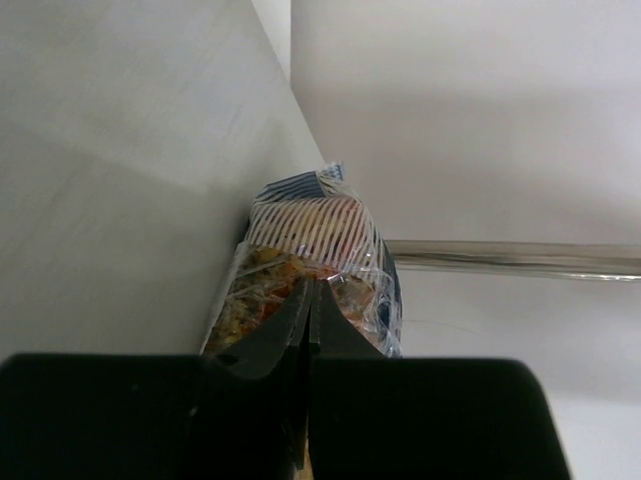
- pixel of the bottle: bottle not found
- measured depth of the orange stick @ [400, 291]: orange stick not found
- bag position in the image: [305, 232]
